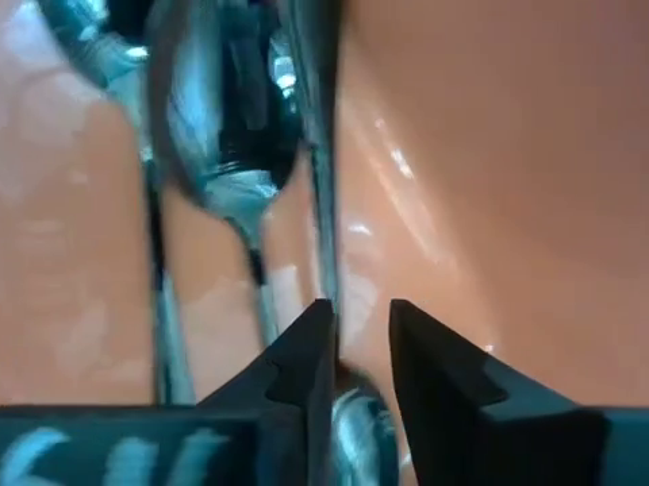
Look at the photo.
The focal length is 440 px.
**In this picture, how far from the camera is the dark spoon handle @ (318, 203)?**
14.6 centimetres

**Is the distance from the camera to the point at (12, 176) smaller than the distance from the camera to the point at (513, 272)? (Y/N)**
Y

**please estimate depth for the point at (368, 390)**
16.7 centimetres

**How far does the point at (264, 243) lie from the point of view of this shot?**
14.3 centimetres

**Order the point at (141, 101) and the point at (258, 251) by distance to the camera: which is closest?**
the point at (141, 101)

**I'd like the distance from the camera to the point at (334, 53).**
13.4 centimetres

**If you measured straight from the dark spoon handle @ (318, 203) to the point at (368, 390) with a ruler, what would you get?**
7.5 centimetres

